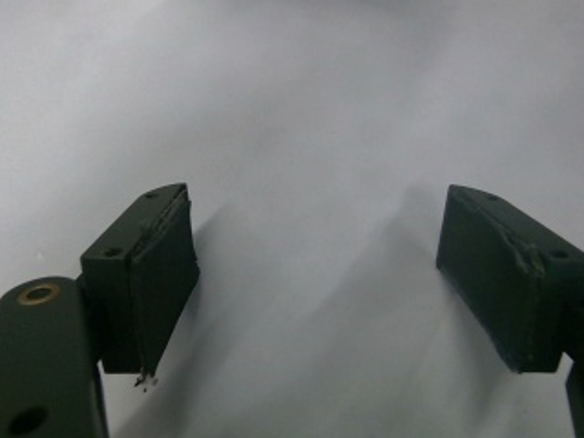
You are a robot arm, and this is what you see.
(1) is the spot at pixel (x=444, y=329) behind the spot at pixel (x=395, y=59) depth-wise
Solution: No.
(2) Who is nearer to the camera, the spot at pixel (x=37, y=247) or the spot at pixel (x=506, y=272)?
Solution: The spot at pixel (x=506, y=272).
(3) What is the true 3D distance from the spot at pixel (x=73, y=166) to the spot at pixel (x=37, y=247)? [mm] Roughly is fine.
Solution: ~26 mm.
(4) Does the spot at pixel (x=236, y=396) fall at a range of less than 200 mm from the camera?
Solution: Yes.
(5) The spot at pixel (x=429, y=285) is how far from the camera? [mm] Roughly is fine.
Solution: ~105 mm.
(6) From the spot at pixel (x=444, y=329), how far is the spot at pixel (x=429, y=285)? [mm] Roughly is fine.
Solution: ~12 mm.
